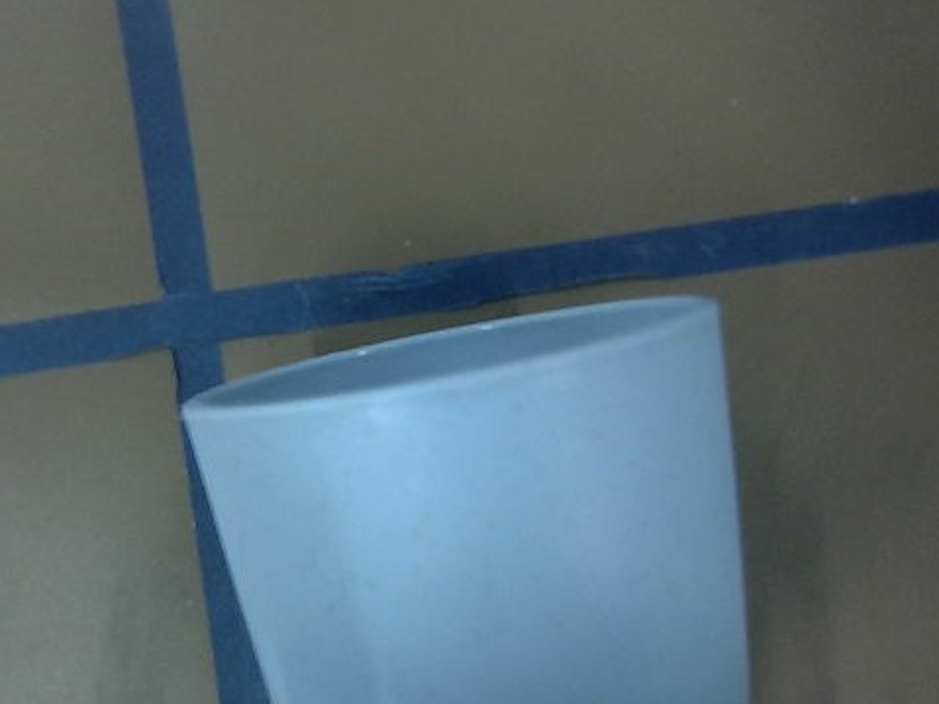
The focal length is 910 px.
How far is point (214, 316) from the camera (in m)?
0.177
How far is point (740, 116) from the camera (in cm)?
17.5
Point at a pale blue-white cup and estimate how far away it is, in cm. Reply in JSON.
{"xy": [477, 520], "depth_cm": 12.4}
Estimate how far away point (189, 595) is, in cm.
18.1
